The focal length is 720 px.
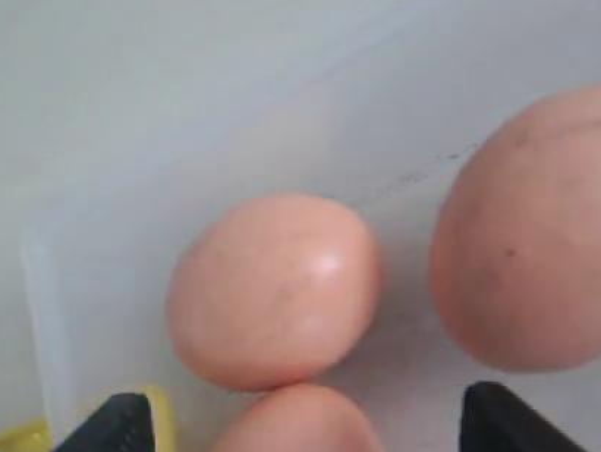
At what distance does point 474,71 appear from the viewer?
184 millimetres

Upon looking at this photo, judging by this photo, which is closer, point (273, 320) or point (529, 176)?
point (529, 176)

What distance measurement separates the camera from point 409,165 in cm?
18.7

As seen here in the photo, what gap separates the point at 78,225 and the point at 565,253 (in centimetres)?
17.6

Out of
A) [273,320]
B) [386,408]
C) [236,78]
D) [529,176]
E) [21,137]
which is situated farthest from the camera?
[21,137]

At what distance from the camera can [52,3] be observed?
27.5 centimetres

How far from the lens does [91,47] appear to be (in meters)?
0.26

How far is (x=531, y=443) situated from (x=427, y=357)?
8.1 cm

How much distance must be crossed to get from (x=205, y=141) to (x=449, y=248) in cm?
11.2

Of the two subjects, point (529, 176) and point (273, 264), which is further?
point (273, 264)

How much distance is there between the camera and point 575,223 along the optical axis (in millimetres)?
118

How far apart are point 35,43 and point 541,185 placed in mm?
217

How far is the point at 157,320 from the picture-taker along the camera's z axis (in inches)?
8.76

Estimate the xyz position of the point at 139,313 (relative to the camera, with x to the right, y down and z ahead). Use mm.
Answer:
(-51, 27, 227)

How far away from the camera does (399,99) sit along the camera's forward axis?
0.635 feet

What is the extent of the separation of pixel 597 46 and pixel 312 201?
0.248 feet

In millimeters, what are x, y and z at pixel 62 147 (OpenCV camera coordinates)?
(-85, -28, 258)

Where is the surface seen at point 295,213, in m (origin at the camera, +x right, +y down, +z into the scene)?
(-0.001, -0.003, 0.152)

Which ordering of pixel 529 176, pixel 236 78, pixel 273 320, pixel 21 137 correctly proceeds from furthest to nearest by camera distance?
1. pixel 21 137
2. pixel 236 78
3. pixel 273 320
4. pixel 529 176

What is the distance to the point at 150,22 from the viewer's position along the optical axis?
9.71 inches

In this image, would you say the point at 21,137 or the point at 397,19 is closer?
the point at 397,19

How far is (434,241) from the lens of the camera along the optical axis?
0.467 feet

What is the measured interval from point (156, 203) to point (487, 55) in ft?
0.36
